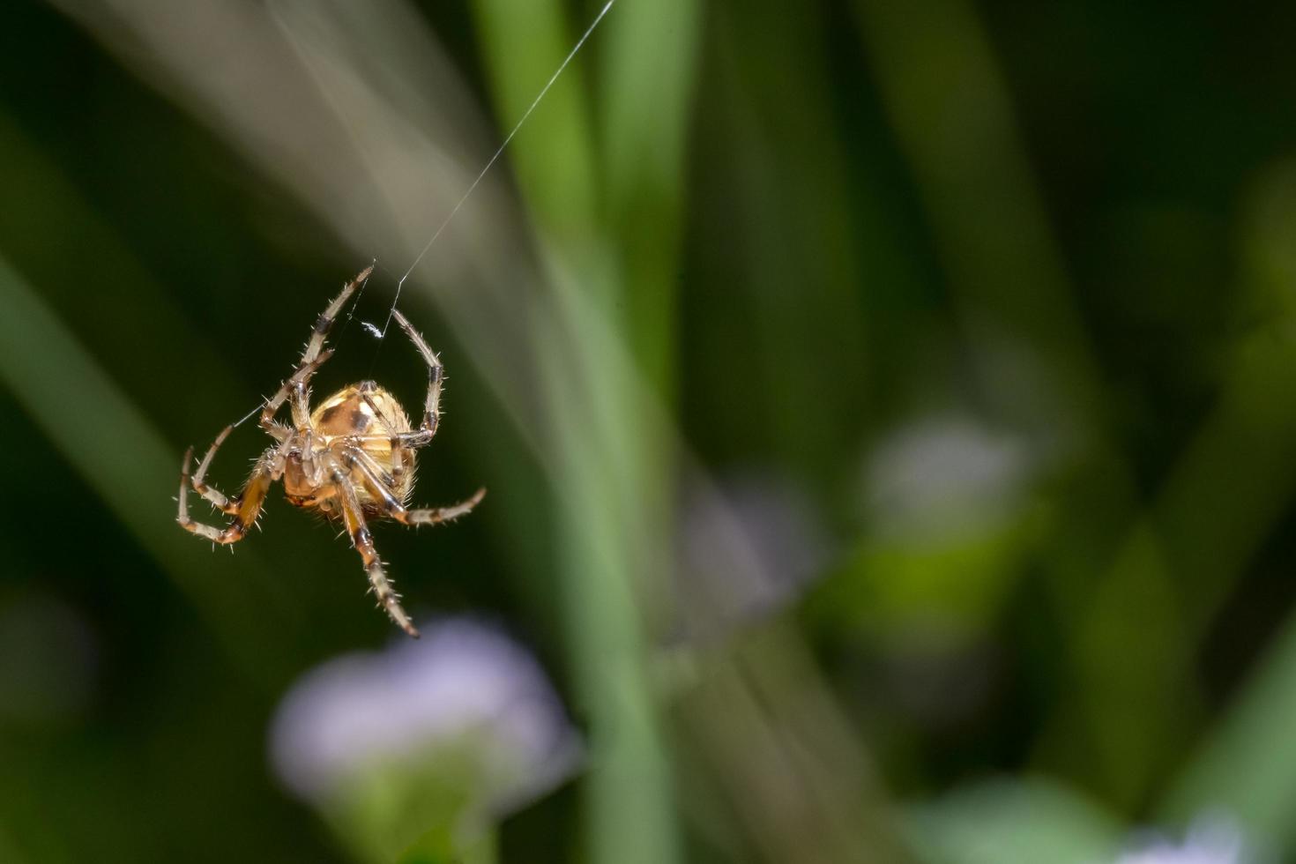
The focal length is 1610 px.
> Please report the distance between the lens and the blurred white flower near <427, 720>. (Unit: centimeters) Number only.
8.2
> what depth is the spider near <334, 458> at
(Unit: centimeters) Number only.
9.6
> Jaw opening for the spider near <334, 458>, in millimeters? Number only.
17
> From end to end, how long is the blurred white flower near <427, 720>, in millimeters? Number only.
15
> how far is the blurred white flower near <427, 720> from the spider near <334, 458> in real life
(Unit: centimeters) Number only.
2.1
